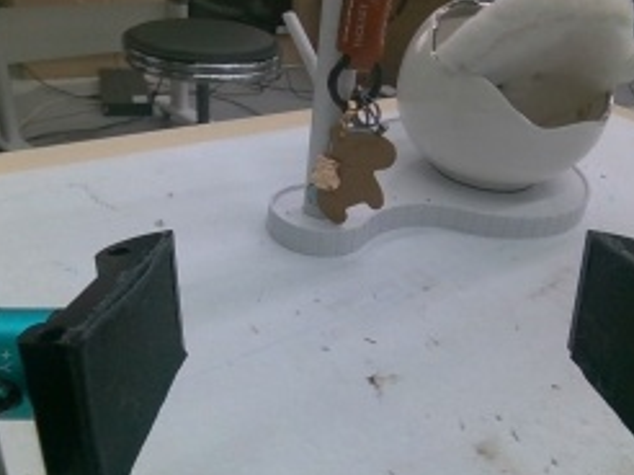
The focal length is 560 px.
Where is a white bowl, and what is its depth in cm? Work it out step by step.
Pixel: (480, 140)
Edge pixels: (411, 44), (570, 167)
Apparent size = √((570 − 411)² + (167 − 44)²) = 201 px
True size ≈ 12.4 cm
Distance = focal length × true size ÷ apparent size = 560 × 12.4 ÷ 201 = 34.5 cm
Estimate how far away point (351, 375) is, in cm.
23.4
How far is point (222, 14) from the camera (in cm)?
244.1
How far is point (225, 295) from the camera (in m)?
0.267
